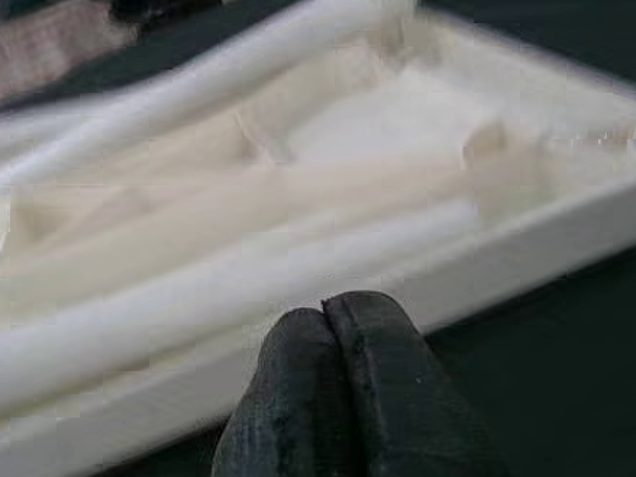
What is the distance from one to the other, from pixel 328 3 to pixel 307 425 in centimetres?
39.9

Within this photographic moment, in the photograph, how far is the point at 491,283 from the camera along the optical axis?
22.3 centimetres

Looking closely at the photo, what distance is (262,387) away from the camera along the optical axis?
0.238 ft

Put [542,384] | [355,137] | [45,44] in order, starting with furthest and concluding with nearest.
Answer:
[45,44], [355,137], [542,384]

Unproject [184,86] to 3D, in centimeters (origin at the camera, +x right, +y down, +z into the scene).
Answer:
(-9.2, -10.4, 40.9)

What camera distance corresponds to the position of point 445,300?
0.22 m

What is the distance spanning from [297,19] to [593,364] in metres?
0.31

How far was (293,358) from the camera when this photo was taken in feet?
0.25

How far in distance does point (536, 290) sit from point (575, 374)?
43 mm

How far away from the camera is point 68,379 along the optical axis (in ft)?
0.69

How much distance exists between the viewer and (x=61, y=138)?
40.7 cm

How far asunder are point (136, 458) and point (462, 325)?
5.06 inches

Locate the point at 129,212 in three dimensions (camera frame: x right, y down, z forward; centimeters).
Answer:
(-10.5, -1.4, 32.8)

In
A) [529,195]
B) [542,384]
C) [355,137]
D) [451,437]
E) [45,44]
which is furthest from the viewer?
[45,44]

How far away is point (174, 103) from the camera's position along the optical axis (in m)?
0.41

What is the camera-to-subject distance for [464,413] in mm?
67

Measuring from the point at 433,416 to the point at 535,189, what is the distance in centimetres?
20.9

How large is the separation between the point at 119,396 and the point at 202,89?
0.869ft

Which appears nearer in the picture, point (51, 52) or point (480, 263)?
point (480, 263)

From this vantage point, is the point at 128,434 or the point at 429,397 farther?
the point at 128,434

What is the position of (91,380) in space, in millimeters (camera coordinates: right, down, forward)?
(-83, 52, 213)

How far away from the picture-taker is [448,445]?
0.06 metres

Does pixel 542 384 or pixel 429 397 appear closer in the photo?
pixel 429 397
